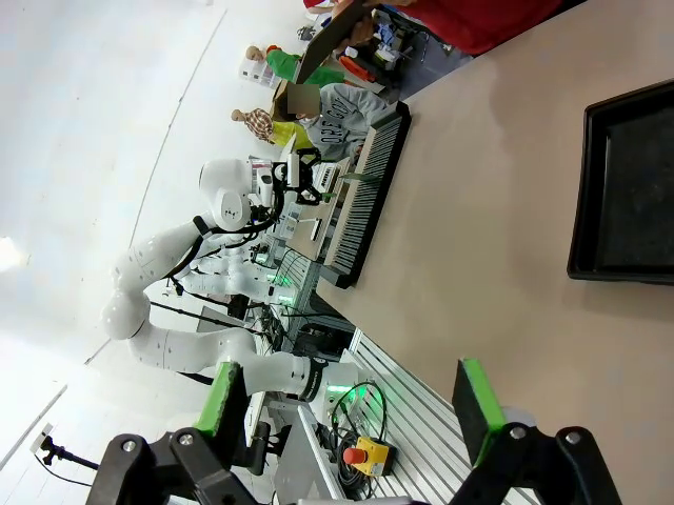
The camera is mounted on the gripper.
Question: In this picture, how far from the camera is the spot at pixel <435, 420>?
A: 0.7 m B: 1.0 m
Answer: A: 0.7 m

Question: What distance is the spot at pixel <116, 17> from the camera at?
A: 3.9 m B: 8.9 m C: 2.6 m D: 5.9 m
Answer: A: 3.9 m

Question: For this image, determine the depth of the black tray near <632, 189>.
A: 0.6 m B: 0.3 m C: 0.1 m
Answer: B: 0.3 m

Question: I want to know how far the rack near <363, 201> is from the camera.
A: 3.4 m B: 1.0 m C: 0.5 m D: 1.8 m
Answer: B: 1.0 m

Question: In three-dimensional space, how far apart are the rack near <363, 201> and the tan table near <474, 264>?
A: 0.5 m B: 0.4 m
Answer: A: 0.5 m

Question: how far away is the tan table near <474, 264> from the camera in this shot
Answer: 0.5 m.

